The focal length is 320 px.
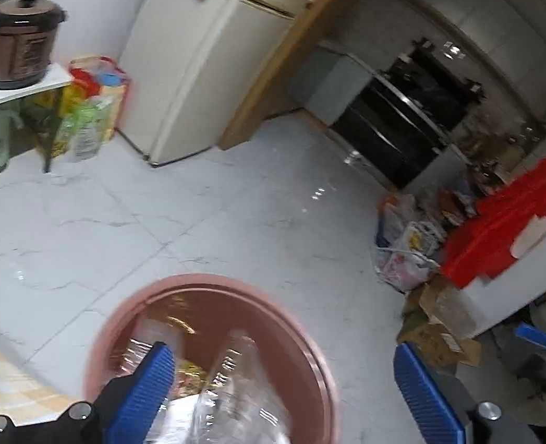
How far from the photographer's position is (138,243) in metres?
1.125

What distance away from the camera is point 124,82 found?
1.238 metres

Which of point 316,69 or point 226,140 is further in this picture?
point 316,69

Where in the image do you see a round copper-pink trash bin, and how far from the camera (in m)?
(327, 397), 0.305 m

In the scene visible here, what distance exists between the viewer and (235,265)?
1.320 metres

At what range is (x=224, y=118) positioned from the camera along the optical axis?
1629 millimetres

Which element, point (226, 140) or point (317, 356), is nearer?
point (317, 356)

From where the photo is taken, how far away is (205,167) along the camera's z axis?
1645 mm

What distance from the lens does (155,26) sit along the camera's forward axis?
1109 millimetres

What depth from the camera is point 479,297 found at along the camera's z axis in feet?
4.920

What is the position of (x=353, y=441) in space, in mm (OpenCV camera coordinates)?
(319, 860, 1030)

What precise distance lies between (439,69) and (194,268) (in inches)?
114.35

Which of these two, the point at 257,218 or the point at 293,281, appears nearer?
the point at 293,281

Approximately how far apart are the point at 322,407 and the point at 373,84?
2.841 metres

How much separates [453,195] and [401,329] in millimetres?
1185

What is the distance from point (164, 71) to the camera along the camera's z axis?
3.864 ft

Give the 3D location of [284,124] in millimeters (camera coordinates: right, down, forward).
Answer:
(90, -808, 2590)

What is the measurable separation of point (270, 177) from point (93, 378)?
5.858 feet

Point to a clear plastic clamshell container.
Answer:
[233,418]
